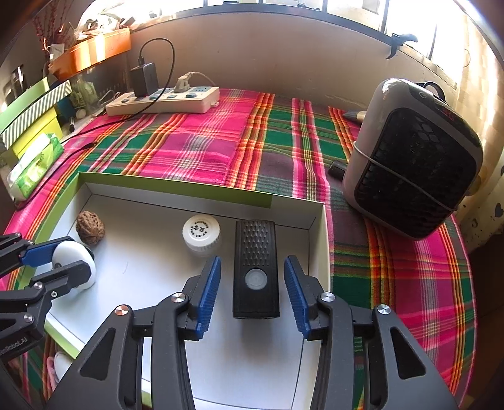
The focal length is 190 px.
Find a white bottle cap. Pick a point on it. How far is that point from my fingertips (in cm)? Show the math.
Where the fingertips would meet: at (251, 265), depth: about 12.9 cm
White bottle cap: at (202, 229), depth: about 13.1 cm
Ahead = object depth - fingertip depth = 13.1 - 12.9 = 0.2 cm
Right of the fingertips: about -3.4 cm
Down from the fingertips: about -2.4 cm
Distance = sqrt(ahead^2 + right^2 + down^2) = sqrt(0.2^2 + (-3.4)^2 + (-2.4)^2) = 4.2 cm
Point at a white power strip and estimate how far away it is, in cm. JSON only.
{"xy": [198, 98], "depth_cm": 26.6}
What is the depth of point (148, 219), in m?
0.153
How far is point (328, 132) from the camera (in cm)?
26.9
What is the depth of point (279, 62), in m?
0.337
